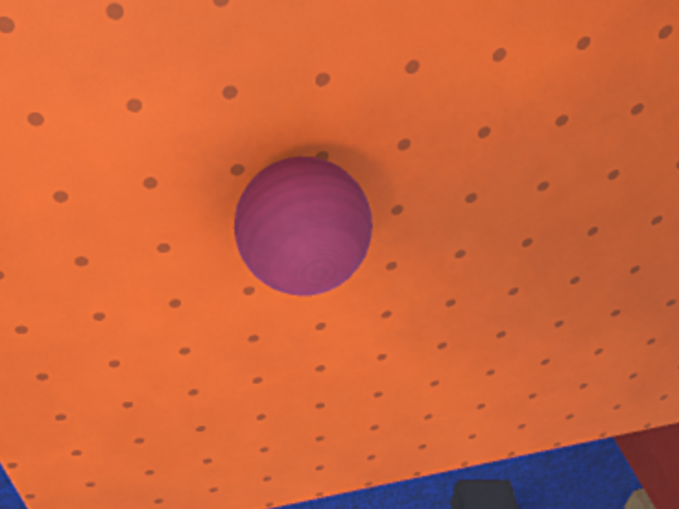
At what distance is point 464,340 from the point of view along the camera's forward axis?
0.41 m

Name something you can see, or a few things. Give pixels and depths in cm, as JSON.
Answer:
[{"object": "ball", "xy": [303, 225], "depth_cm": 26.2}]

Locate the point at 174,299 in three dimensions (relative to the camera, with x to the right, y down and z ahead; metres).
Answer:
(-0.074, 0.021, 0.333)

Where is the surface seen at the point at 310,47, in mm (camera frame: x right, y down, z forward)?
(-10, -71, 269)

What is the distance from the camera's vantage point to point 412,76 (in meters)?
0.29

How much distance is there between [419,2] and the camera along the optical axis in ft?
0.88

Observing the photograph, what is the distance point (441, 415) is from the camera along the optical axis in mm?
458

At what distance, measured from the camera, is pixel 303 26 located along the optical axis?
263 mm

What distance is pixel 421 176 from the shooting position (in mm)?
323

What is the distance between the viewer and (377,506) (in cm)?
204.5

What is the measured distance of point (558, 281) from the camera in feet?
1.30
